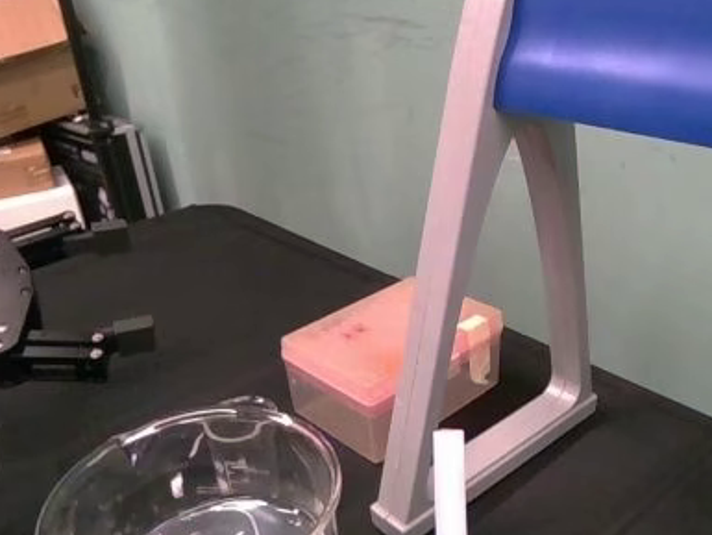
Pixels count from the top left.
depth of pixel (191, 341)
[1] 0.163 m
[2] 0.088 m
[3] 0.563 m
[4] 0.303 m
3
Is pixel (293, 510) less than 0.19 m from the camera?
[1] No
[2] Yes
1
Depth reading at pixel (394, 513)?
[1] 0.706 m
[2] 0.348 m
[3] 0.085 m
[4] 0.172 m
2
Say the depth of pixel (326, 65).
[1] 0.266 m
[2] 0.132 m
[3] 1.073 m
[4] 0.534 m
3
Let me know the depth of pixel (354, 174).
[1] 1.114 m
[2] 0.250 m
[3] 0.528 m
1
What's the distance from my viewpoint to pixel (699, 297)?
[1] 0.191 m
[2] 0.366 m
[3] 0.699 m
3
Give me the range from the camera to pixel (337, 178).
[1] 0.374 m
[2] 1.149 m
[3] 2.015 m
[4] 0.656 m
2
